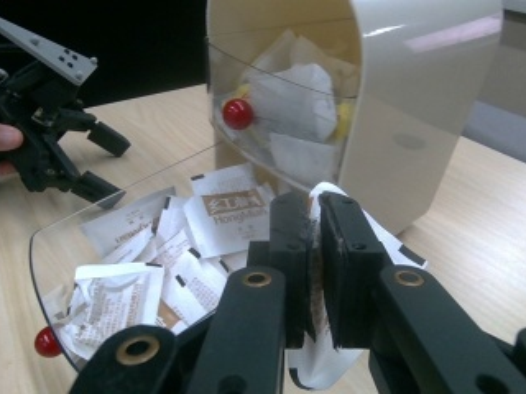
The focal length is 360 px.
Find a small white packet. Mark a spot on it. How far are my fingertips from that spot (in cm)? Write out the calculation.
Where the fingertips would meet: at (305, 217), depth ≈ 11.2 cm
Small white packet: at (114, 304), depth ≈ 19.4 cm
Ahead = object depth − fingertip depth = 19.4 − 11.2 = 8.2 cm
Right of the fingertips ≈ -9.8 cm
Down from the fingertips ≈ 5.2 cm
Straight-line distance = √(ahead² + right² + down²) = √(8.2² + (-9.8)² + 5.2²) = 13.8 cm
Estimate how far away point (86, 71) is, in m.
0.30
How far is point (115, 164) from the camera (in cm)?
38.8
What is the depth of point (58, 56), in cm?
28.1
